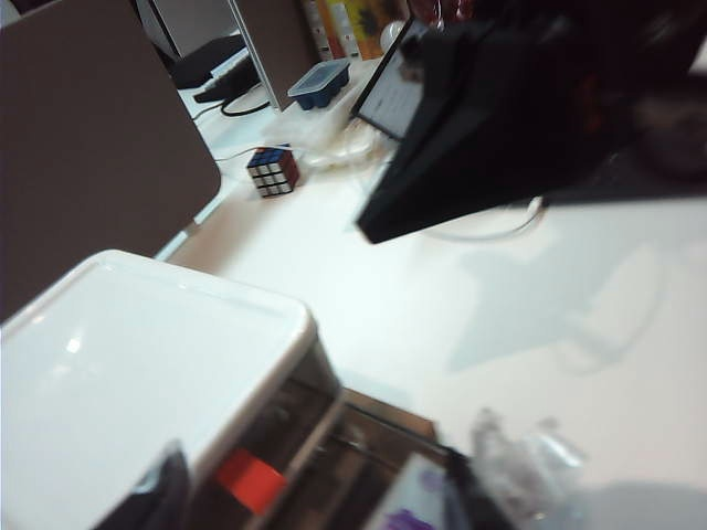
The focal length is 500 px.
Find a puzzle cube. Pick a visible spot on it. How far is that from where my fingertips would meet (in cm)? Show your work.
Where the fingertips would meet: pixel (313, 467), depth ≈ 9.5 cm
Puzzle cube: pixel (273, 170), depth ≈ 74.9 cm
Forward = object depth - fingertip depth = 74.9 - 9.5 = 65.4 cm
Right of the fingertips ≈ -12.5 cm
Down from the fingertips ≈ -18.1 cm
Distance = √(forward² + right² + down²) = √(65.4² + (-12.5)² + (-18.1)²) = 69.0 cm
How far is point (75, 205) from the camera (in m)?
0.603
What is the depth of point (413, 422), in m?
0.329
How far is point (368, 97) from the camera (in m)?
0.580
